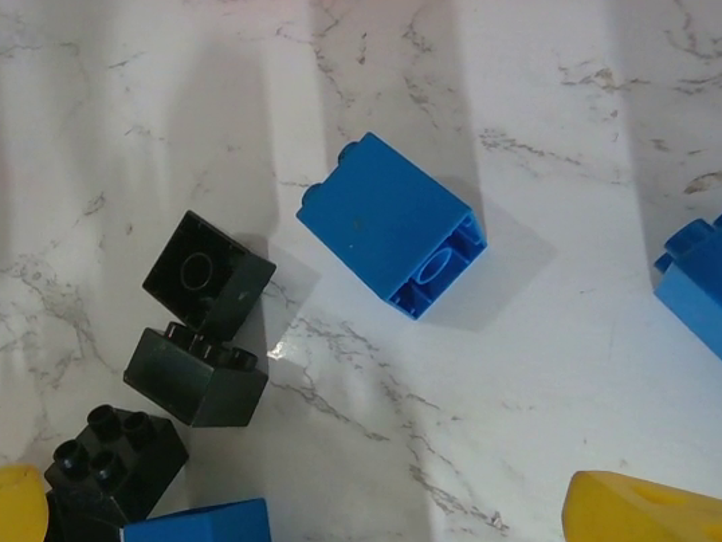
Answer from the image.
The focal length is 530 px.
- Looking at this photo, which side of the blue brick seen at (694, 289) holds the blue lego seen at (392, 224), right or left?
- left
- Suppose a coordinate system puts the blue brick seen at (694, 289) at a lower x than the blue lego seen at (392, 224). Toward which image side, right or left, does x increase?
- left
